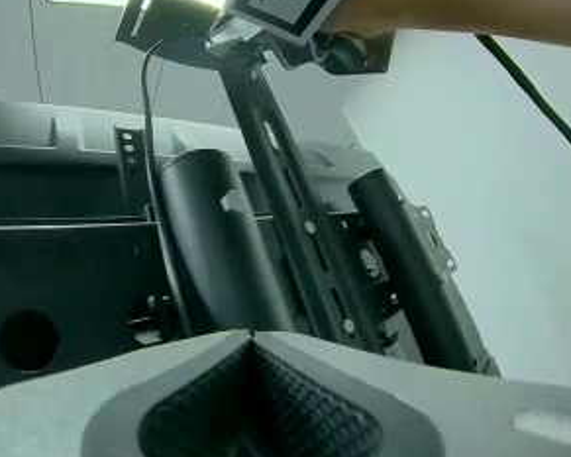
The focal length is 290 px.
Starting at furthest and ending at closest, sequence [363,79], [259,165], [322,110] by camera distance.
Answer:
[322,110], [363,79], [259,165]

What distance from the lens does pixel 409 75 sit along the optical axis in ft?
4.430

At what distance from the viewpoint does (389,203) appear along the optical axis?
0.980 feet

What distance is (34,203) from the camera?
20.0 centimetres

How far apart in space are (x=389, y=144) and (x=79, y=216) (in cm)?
157.6

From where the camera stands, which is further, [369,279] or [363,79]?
[363,79]

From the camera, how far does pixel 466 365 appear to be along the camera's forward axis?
26.0cm

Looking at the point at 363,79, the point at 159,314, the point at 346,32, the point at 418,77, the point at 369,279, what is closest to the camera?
the point at 159,314

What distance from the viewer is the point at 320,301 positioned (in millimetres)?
232

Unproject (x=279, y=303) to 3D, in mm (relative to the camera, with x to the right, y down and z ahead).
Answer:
(-3, 38, 152)

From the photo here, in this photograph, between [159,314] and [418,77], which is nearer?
[159,314]

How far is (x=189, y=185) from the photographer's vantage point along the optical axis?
154 mm

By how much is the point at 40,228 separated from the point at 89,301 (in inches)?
1.88

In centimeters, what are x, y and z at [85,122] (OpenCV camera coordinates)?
(-22.9, -11.9, 27.9)

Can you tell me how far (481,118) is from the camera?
3.710ft

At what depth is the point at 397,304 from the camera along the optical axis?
11.84 inches

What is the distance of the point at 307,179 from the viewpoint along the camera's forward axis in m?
0.290

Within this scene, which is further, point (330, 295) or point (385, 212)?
point (385, 212)

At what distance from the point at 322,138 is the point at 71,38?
1.624 m

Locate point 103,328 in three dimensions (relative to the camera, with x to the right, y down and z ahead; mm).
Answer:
(-89, 53, 130)

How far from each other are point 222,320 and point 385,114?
163.0 cm

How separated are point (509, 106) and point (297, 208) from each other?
128.0cm

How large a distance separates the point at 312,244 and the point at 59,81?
1.779 m
